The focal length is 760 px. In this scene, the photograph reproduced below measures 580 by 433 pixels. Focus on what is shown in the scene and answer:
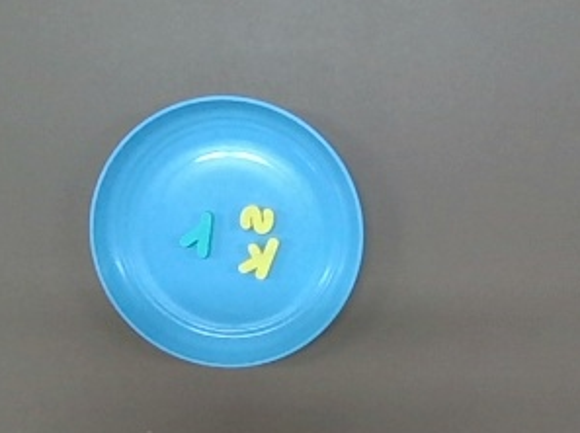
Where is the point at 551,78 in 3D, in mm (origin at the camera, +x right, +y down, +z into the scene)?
(193, -100, 560)

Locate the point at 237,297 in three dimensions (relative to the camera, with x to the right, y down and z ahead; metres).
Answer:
(-0.040, 0.063, 0.575)

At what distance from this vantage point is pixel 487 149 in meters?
0.567

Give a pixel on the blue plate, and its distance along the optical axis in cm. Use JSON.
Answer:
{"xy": [219, 318], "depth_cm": 57.7}

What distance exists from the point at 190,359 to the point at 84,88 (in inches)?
8.36

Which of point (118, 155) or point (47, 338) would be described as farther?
point (47, 338)

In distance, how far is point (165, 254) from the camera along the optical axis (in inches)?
22.56

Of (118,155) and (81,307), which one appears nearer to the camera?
(118,155)

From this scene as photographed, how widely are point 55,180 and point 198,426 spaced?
21.9 cm

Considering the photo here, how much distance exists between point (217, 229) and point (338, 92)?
13.4 cm

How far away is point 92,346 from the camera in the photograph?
0.591 meters

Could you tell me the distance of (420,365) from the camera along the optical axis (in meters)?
0.586

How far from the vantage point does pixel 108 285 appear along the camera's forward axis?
1.841ft

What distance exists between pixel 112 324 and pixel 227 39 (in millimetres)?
231

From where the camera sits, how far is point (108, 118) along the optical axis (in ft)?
1.877

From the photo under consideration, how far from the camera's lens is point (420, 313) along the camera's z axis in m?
0.581

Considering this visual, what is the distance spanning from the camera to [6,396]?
0.597 meters
